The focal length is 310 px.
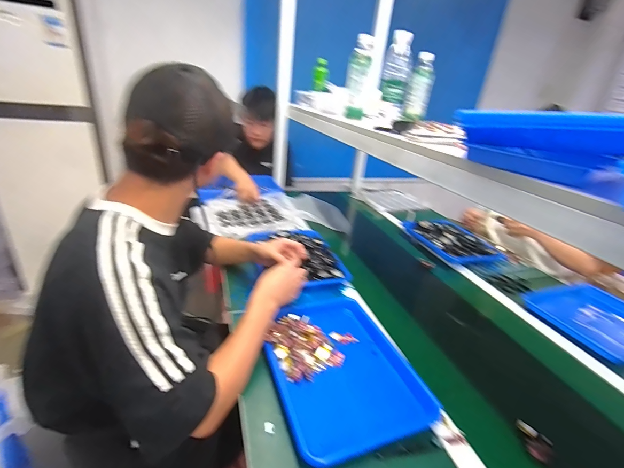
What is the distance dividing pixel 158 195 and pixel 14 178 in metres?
1.496

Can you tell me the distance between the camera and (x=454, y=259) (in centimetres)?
102.3

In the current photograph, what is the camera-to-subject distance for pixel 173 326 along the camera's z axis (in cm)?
47.8

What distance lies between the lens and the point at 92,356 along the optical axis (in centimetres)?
50.6

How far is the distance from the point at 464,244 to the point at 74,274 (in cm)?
106.5

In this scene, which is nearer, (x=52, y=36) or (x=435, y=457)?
(x=435, y=457)

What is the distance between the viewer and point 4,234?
152.6 centimetres

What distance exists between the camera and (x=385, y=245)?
1340mm

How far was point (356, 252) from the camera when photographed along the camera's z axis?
57.03 inches

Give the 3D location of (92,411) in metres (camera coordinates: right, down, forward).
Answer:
(-0.373, 0.301, 0.525)

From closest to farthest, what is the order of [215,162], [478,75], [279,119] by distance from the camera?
[215,162]
[279,119]
[478,75]

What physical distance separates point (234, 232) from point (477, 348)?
875 millimetres

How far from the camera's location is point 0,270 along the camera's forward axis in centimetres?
157.2

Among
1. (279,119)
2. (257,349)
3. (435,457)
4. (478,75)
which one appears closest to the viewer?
(435,457)

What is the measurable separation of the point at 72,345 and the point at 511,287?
41.37 inches

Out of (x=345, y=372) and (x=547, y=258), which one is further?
(x=547, y=258)

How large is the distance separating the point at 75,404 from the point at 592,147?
81.0 centimetres

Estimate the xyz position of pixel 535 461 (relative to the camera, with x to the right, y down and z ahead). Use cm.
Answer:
(36.4, 37.0, 50.4)

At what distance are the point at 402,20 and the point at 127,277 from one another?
5.262ft

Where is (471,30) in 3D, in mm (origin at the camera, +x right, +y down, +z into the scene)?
(981, -1250, 1901)

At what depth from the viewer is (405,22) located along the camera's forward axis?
4.755 feet

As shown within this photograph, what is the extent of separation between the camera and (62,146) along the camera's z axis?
1.491 m

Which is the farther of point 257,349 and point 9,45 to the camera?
point 9,45
